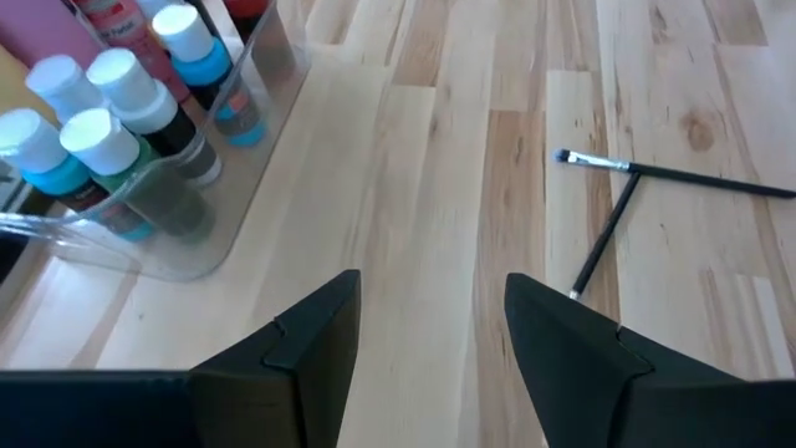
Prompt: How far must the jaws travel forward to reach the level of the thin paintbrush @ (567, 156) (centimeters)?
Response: 19.0 cm

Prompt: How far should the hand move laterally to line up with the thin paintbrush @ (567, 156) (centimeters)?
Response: Right: 10.8 cm

